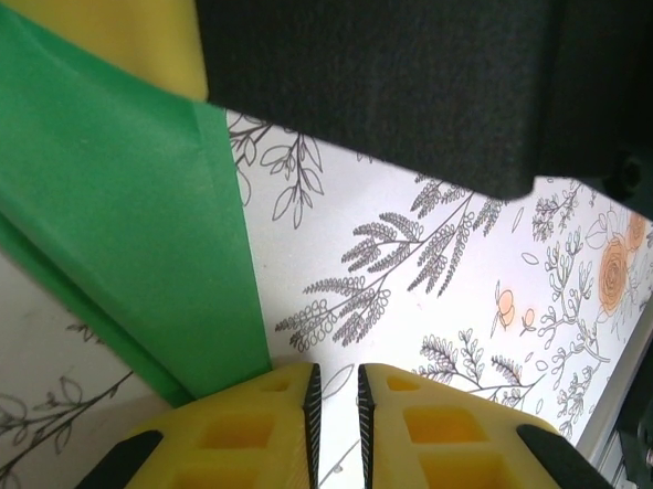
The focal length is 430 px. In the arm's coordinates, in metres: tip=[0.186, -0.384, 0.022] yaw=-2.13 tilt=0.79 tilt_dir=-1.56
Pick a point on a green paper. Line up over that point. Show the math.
Green paper: at (105, 182)
Spot straight below the gripper: (318, 372)
Error right in the picture ≈ -0.044 m
Error up in the picture ≈ 0.043 m
Picture right, in the arm's axes = (cos(yaw), sin(yaw)) = (cos(-2.13), sin(-2.13)) = (-0.531, -0.848)
Picture up, in the arm's axes = (-sin(yaw), cos(yaw)) = (0.848, -0.531)
Move = error right × picture right + error up × picture up = -0.044 × (-0.531, -0.848) + 0.043 × (0.848, -0.531) = (0.060, 0.014) m
Target = tip + move = (0.186, -0.384) + (0.060, 0.014) = (0.246, -0.370) m
Distance to move = √(0.060² + 0.014²) = 0.062 m
Lined up to begin with (within 0.02 m)? 0.062 ≥ 0.02, so no
